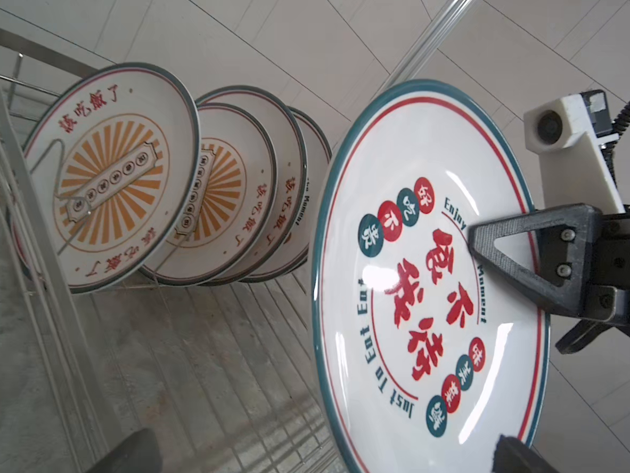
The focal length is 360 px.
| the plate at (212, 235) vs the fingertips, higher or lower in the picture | Higher |
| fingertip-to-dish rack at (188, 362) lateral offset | 12.6 centimeters left |
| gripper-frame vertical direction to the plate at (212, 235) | Down |
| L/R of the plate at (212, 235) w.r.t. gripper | Left |
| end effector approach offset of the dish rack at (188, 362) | 19.6 centimeters |
